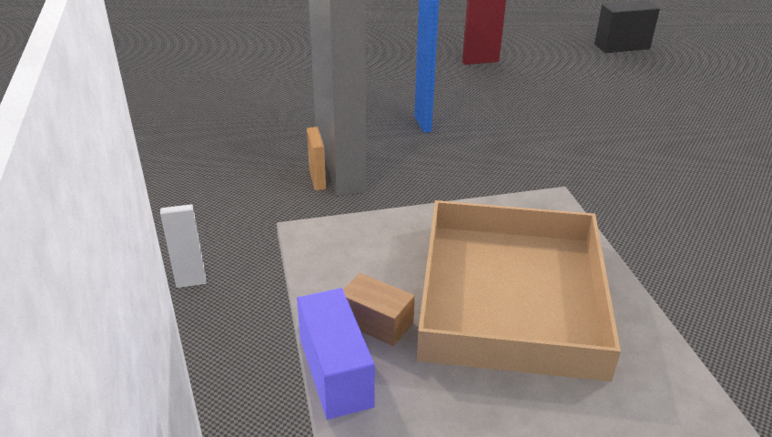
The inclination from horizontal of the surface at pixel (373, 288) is 0 degrees.
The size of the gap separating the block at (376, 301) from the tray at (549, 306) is 1 cm.
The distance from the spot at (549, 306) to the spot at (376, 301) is 26 cm.
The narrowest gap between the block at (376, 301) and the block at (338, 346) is 1 cm.
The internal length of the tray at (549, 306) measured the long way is 28 cm.
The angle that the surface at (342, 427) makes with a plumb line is 90 degrees.
